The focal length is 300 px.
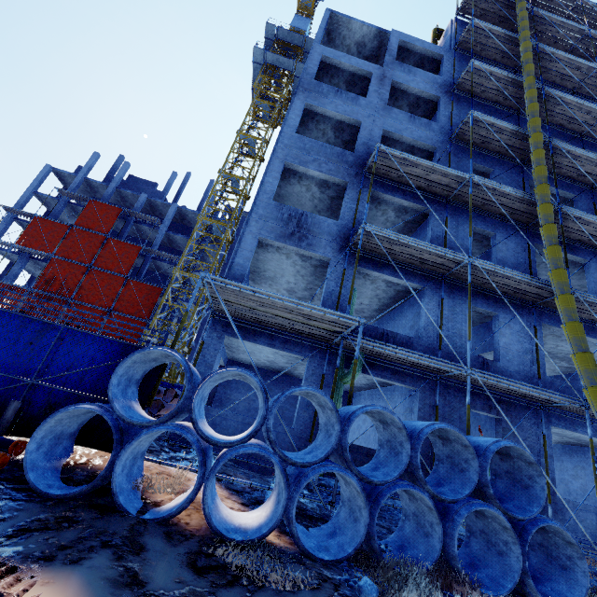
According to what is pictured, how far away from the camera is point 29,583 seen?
8.03 feet

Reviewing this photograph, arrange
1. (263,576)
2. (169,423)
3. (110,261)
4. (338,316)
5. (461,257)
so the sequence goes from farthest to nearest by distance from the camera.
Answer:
(110,261), (461,257), (338,316), (169,423), (263,576)

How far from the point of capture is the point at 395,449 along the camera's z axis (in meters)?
5.40

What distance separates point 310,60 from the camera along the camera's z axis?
15.7m

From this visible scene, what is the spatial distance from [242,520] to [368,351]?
6.19 metres

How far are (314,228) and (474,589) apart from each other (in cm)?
1055

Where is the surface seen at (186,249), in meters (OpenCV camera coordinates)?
(-8.50, -3.70, 22.58)

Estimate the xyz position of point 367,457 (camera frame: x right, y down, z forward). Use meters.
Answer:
(2.16, 4.94, 9.27)

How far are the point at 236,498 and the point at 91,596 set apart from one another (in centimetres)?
356

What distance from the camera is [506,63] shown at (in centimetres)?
1825

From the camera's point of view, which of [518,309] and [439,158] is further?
[439,158]

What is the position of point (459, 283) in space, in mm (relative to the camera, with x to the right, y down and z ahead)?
(6599, -631, 12242)

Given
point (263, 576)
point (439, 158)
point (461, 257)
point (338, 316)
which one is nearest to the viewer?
point (263, 576)

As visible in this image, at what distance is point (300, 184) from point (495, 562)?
14189 mm

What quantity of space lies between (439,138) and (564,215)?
6692mm

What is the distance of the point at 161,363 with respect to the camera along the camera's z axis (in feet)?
19.1

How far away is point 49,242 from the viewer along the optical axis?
3195 centimetres

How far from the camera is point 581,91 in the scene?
18609 mm

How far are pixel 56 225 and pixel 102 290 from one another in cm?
955

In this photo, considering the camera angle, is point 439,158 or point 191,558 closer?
point 191,558

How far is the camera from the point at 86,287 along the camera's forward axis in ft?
102

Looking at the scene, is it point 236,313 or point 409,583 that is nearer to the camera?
point 409,583

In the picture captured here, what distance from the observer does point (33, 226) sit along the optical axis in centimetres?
3228
